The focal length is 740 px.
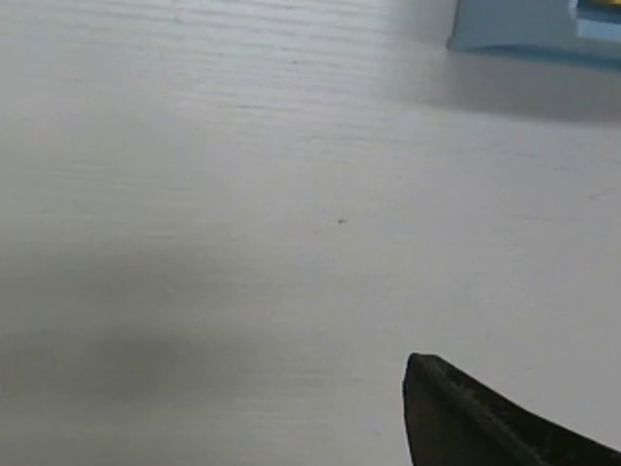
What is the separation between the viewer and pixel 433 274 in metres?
0.284

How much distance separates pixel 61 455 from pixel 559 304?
0.199 m

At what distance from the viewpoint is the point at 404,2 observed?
0.263 meters

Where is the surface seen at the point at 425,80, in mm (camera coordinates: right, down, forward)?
(39, -53, 270)

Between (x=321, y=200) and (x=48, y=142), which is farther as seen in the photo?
(x=321, y=200)

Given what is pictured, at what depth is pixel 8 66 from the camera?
233 millimetres

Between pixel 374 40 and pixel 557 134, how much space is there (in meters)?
0.078

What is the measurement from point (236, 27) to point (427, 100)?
0.072m

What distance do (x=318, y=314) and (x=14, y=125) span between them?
0.125 metres

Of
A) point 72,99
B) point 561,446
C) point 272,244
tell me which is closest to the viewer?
point 561,446

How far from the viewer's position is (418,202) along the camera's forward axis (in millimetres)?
277

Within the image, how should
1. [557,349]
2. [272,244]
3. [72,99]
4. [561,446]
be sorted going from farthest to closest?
[557,349], [272,244], [72,99], [561,446]

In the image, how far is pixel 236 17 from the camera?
0.249 metres

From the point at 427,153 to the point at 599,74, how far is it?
7.0 centimetres

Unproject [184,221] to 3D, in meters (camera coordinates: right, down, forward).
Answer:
(-0.044, -0.004, 0.256)

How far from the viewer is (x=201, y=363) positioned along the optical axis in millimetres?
266

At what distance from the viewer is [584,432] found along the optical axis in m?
0.314

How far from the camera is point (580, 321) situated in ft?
0.995

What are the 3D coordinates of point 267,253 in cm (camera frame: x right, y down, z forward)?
(-1.6, 0.8, 26.6)

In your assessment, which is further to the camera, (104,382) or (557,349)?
(557,349)

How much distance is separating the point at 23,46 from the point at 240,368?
0.440ft

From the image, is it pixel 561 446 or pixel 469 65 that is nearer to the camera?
pixel 561 446

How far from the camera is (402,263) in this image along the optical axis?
0.280m
